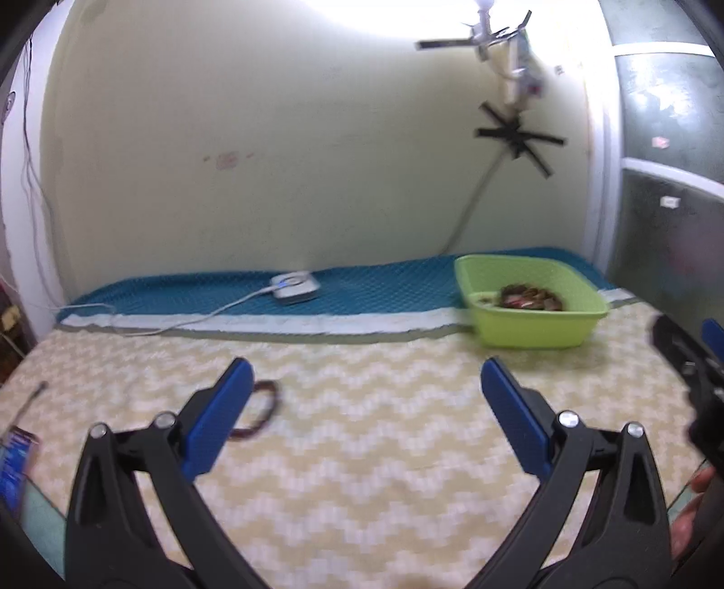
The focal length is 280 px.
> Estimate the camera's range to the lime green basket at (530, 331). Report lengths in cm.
23.4
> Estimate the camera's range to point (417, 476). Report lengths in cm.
14.6
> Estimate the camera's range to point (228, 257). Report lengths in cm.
43.9
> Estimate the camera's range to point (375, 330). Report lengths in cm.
30.5
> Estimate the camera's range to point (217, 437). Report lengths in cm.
7.3
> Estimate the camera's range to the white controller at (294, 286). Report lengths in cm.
39.9
